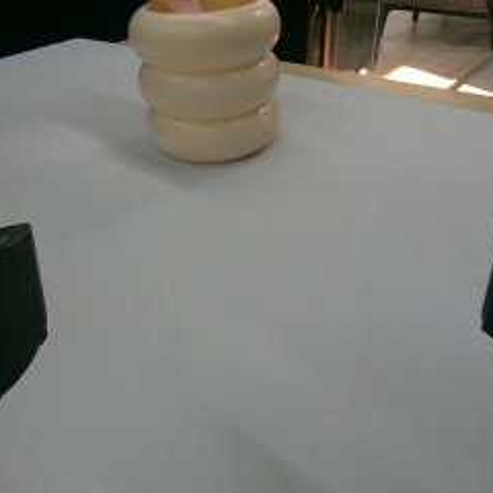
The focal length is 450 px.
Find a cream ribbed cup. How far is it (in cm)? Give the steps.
Location: (208, 72)
Edge pixels: (141, 86), (278, 78)
Apparent size = √((278 − 141)² + (86 − 78)²) = 137 px
Physical size ≈ 9.5 cm
Distance = focal length × physical size / apparent size = 450 × 9.5 / 137 = 31.2 cm
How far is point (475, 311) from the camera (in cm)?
19.9
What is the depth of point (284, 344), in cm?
19.3
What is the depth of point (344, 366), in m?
0.18
